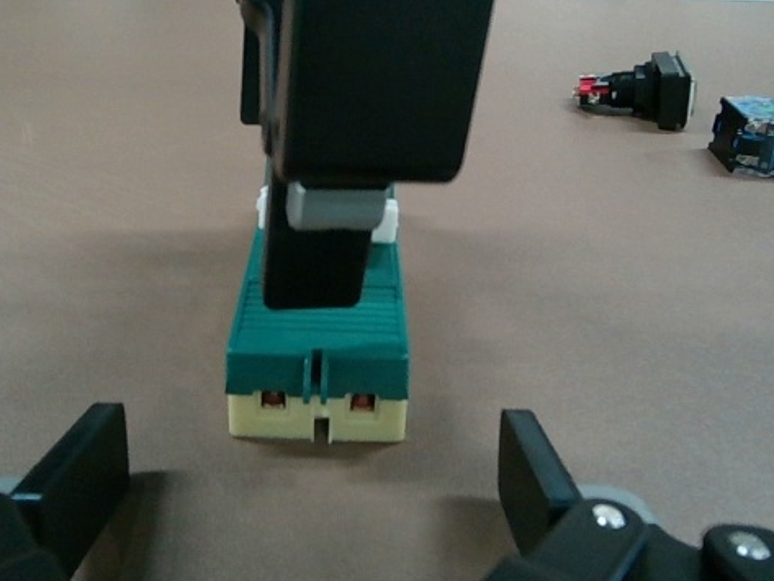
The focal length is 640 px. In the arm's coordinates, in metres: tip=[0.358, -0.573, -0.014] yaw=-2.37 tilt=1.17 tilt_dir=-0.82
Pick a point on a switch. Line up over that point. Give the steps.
Switch: at (318, 352)
Where the gripper would land: (312, 443)
Error right in the image ≈ 0.001 m
Error up in the image ≈ -0.003 m
Image right, in the arm's axes = (cos(yaw), sin(yaw)) = (cos(-2.37), sin(-2.37)) = (-0.717, -0.697)
Image up, in the arm's axes = (-sin(yaw), cos(yaw)) = (0.697, -0.717)
Move = error right · image right + error up · image up = 0.001 · (-0.717, -0.697) + (-0.003) · (0.697, -0.717) = (-0.003, 0.001) m
New position = tip + move = (0.358, -0.573) + (-0.003, 0.001) = (0.355, -0.572) m
Distance to move = √((-0.003)² + 0.001²) = 0.003 m
Lined up before moving (within 0.02 m)? 0.003 < 0.02, so yes
